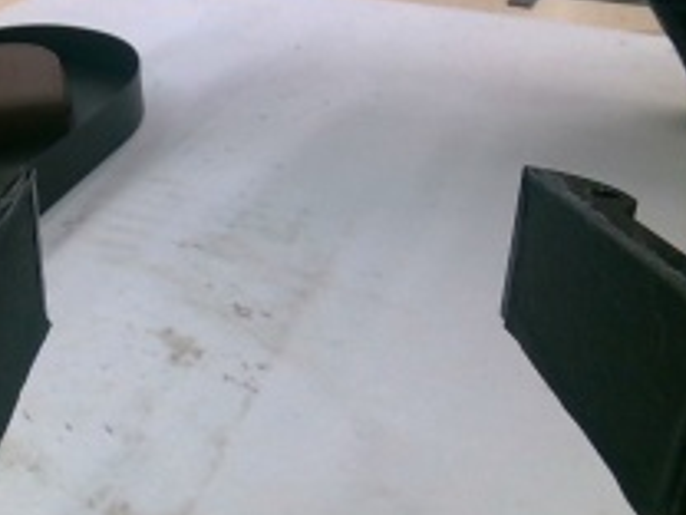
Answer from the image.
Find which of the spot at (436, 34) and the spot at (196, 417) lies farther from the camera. spot at (436, 34)
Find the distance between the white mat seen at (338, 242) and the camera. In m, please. 0.330
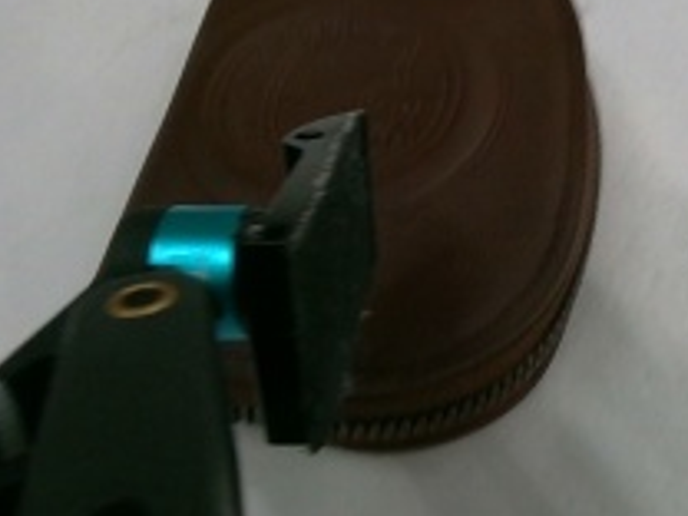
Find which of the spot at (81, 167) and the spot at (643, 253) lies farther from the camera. spot at (81, 167)
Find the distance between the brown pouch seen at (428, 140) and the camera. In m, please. 0.125
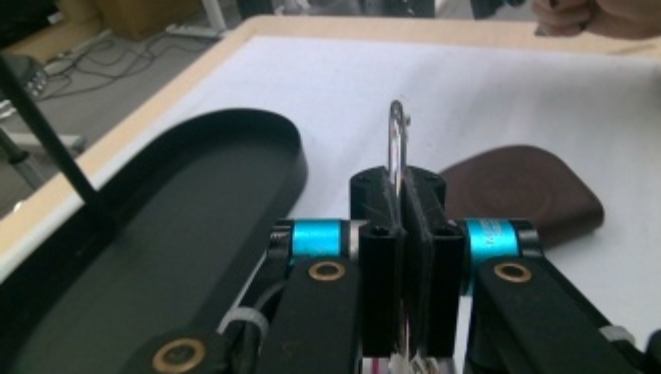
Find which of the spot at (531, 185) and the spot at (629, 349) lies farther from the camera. spot at (531, 185)
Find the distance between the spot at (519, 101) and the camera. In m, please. 0.416
